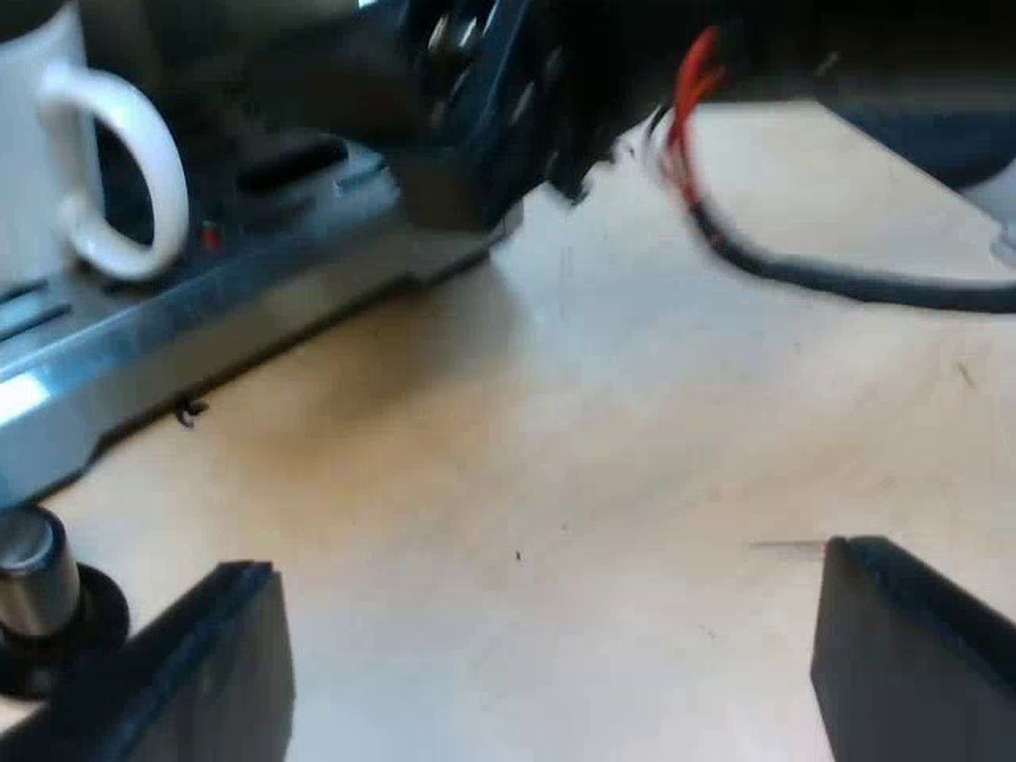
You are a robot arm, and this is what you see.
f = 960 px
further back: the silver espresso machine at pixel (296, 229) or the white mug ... the silver espresso machine
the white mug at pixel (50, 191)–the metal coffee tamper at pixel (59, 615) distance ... 5.4 inches
